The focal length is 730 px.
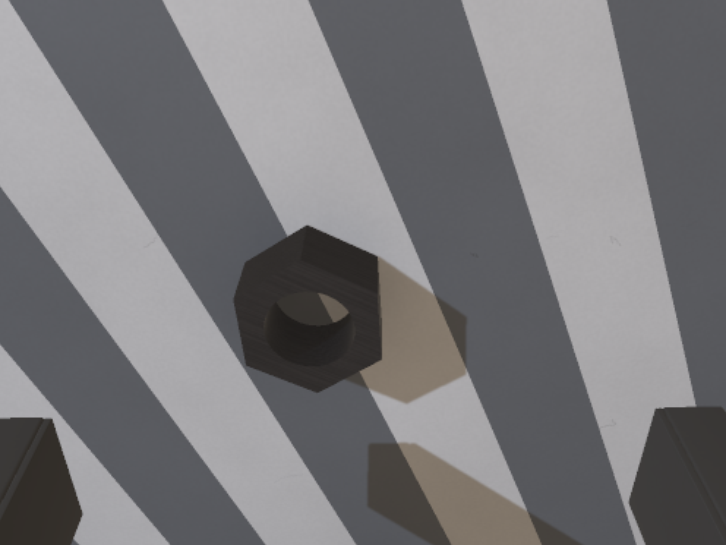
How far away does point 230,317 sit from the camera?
0.487ft

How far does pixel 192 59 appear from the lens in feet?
0.402

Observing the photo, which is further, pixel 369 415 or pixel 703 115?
pixel 369 415

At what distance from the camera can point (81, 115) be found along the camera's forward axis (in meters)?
0.128

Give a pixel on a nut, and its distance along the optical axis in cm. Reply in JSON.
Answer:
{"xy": [300, 342], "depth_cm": 14.3}

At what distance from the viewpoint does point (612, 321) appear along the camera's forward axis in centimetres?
14.7

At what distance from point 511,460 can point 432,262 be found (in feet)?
0.186

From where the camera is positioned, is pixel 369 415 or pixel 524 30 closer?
pixel 524 30

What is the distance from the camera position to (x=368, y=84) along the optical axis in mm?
124

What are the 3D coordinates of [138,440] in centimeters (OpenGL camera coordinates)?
(-5.1, -3.8, -16.6)

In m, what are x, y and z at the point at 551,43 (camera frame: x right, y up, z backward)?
(0.031, 0.037, -0.120)

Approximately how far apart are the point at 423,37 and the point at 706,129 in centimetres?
5.2

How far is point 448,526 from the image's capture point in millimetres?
179

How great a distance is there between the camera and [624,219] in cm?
13.5

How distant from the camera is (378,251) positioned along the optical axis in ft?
0.459

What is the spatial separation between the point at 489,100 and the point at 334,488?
9.8cm

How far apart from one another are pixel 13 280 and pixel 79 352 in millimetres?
20
